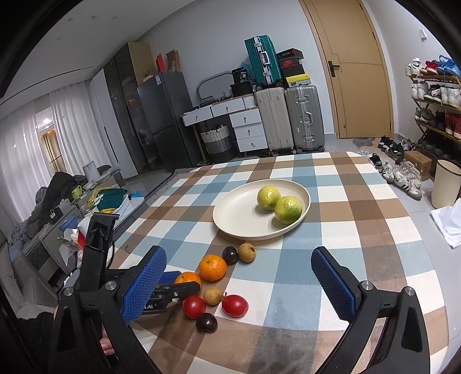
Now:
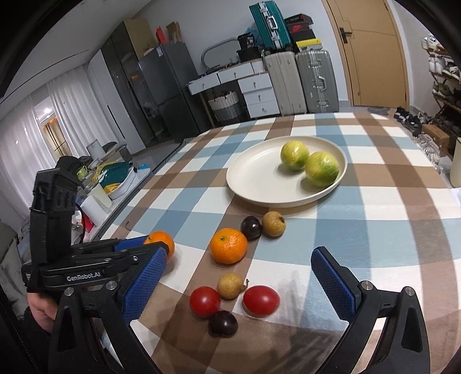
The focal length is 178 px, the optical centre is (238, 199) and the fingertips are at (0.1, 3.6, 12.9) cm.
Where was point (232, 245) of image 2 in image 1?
[215, 266]
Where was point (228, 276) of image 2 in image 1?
[211, 288]
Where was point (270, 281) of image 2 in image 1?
[243, 293]
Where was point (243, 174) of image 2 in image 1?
[226, 212]
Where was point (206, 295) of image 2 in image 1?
[195, 301]
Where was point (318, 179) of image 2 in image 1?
[283, 219]
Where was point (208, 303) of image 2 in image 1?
[196, 307]
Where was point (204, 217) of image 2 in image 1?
[194, 245]
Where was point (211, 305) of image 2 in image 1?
[198, 309]
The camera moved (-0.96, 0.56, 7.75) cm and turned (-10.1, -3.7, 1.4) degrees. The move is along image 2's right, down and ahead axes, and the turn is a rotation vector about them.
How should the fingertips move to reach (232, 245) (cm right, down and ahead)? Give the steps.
Same point in image 1: (215, 266)
Lens distortion: too large to triangulate
Depth ≈ 19.7 cm
Right of the camera ≈ -0.8 cm
Down from the camera ≈ 5.2 cm
Offset = (right, down, depth) - fingertips = (-0.8, 5.2, 19.7) - (0.1, 3.6, 12.9) = (-0.9, 1.6, 6.8) cm
Between the fingers? no
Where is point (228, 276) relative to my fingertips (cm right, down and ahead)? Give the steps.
Same point in image 1: (211, 288)
Lens distortion: too large to triangulate
Depth ≈ 17.6 cm
Right of the camera ≈ -1.1 cm
Down from the camera ≈ 8.2 cm
Offset = (right, down, depth) - fingertips = (-1.1, 8.2, 17.6) - (0.1, 3.6, 12.9) = (-1.2, 4.6, 4.7) cm
Between the fingers? no
